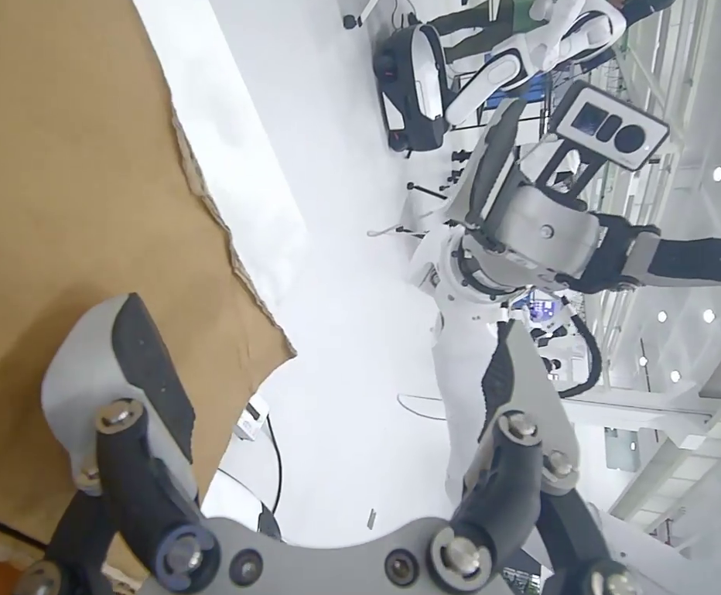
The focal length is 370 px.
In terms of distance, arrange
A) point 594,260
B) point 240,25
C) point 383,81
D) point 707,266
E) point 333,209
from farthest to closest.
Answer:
point 383,81, point 333,209, point 240,25, point 594,260, point 707,266

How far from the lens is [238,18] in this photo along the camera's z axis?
48.54 inches

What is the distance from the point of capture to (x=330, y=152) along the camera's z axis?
184.7cm

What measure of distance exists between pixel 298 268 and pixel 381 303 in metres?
1.954

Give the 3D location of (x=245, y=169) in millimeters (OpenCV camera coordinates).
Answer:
(-121, -137, 385)

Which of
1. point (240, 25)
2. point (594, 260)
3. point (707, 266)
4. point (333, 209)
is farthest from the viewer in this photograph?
point (333, 209)

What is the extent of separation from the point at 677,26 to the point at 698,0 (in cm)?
46.6

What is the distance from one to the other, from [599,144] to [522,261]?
0.100 m

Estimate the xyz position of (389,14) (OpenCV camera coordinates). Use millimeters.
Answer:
(182, -1803, 2353)

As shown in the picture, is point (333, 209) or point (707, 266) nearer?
point (707, 266)

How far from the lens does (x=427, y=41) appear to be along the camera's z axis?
2.169 m

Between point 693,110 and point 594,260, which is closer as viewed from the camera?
point 594,260

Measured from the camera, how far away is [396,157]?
8.661 ft

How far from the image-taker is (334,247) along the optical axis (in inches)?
75.86

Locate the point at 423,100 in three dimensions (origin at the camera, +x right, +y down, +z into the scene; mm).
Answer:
(369, -1165, 2225)

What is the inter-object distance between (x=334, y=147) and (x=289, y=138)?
14.83 inches

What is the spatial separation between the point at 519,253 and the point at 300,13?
1.817 m

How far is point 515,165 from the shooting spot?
0.204 metres

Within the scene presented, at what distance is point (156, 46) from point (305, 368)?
153.8 cm

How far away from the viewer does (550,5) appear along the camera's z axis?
179.9 centimetres

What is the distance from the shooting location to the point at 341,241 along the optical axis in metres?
1.985

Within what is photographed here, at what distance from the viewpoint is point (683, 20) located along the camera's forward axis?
5573 mm

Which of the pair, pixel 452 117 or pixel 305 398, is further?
pixel 452 117
